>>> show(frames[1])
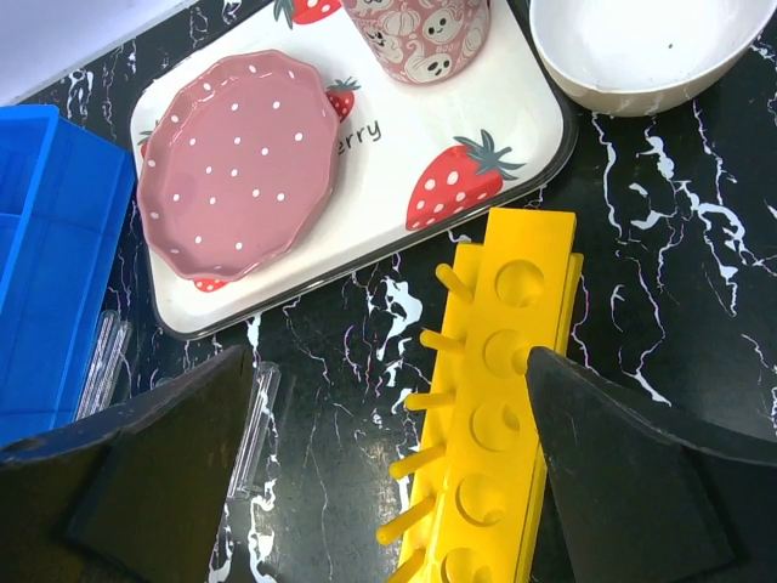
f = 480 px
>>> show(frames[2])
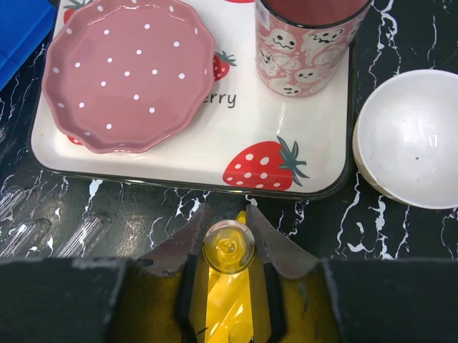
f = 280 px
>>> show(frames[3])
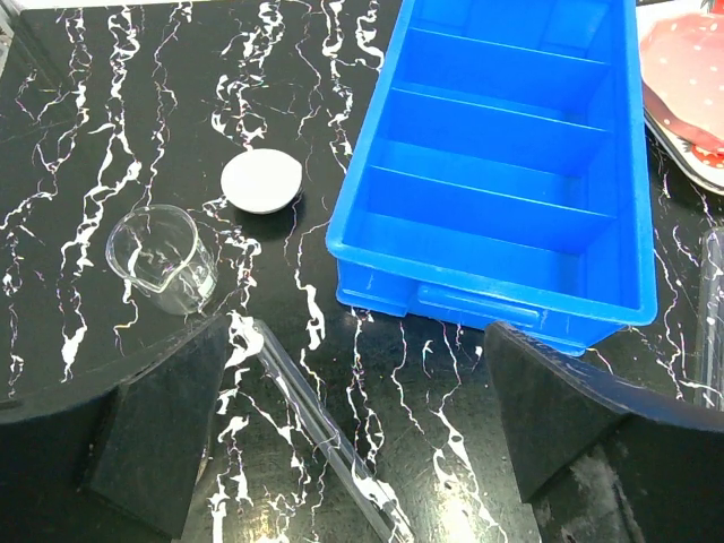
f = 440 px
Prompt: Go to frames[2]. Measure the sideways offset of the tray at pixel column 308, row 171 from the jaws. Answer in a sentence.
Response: The arm's lateral step to align the jaws with the tray at pixel column 308, row 171 is 8.1 cm right.

